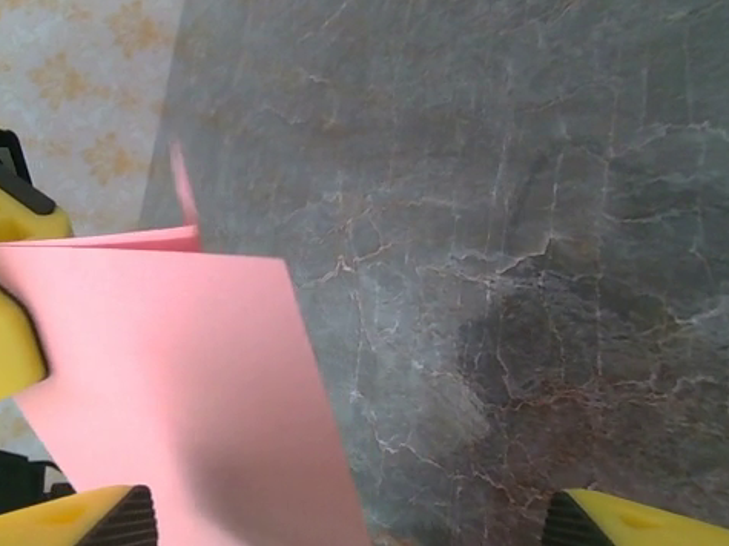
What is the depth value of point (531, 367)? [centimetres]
15.0 cm.

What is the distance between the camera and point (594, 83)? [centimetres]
14.5 cm.

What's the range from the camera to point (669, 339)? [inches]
4.7 in.

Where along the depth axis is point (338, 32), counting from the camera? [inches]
10.6 in.

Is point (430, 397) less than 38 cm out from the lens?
Yep.

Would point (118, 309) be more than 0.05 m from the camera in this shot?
Yep.

